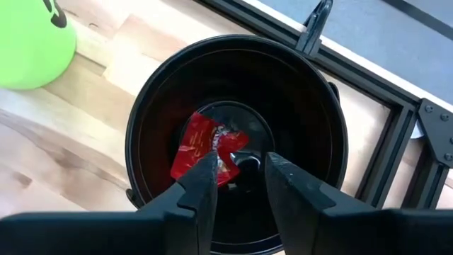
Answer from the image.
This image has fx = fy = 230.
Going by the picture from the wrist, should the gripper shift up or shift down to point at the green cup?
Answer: Up.
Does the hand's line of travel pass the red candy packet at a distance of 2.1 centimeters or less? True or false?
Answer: False.
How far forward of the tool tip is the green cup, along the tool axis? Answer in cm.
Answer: About 12.1 centimeters.
